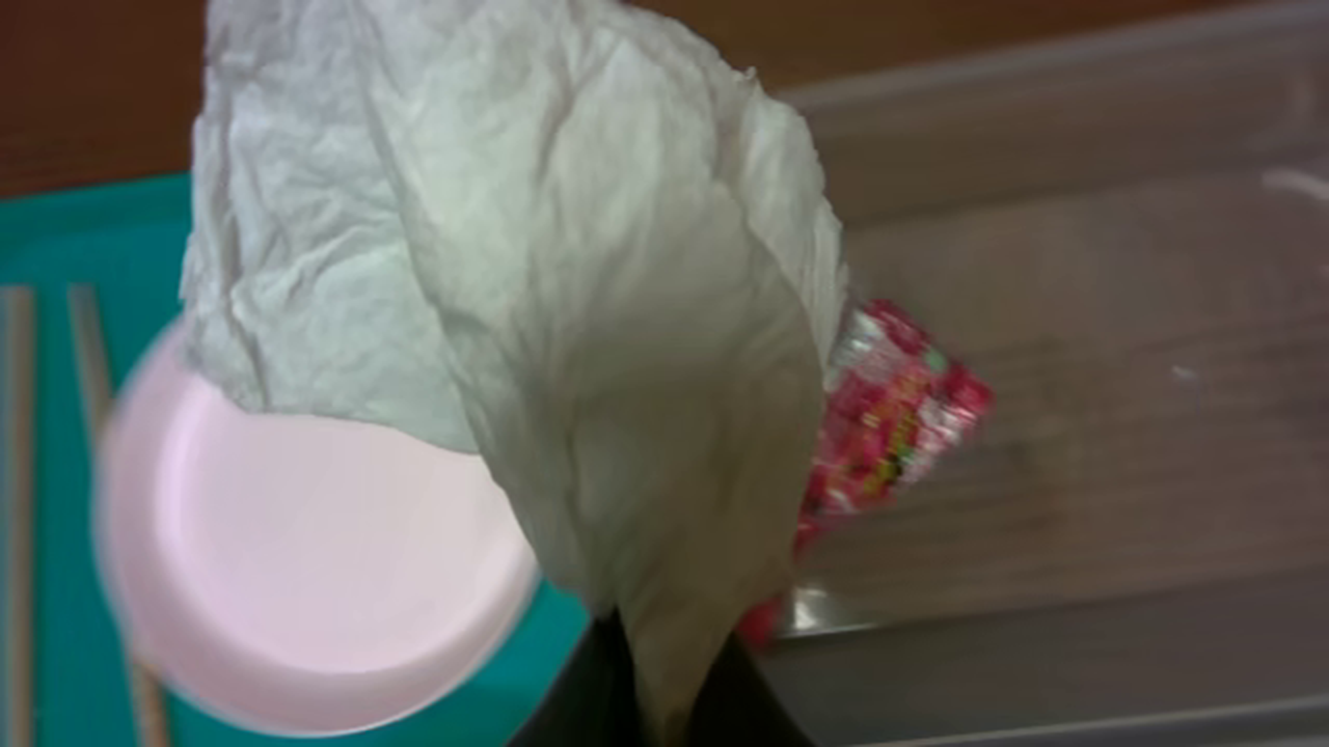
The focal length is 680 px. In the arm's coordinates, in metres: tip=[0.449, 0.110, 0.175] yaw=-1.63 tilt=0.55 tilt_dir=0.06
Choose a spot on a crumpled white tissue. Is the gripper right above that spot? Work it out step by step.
Crumpled white tissue: pixel (520, 312)
Going straight down, the gripper lands at: (693, 509)
Gap right in the image ≈ -0.020 m
Gap up in the image ≈ 0.043 m
Image right, in the arm's axes = (cos(yaw), sin(yaw)) = (cos(-1.63), sin(-1.63)) = (-0.059, -0.998)
Image up, in the arm's axes = (-sin(yaw), cos(yaw)) = (0.998, -0.059)
Move = gap right × image right + gap up × image up = -0.020 × (-0.059, -0.998) + 0.043 × (0.998, -0.059) = (0.044, 0.017) m
New position = tip + move = (0.449, 0.110) + (0.044, 0.017) = (0.493, 0.127) m
Length of the move = √(0.044² + 0.017²) = 0.047 m
Lined up (within 0.02 m)? 0.047 ≥ 0.02, so no
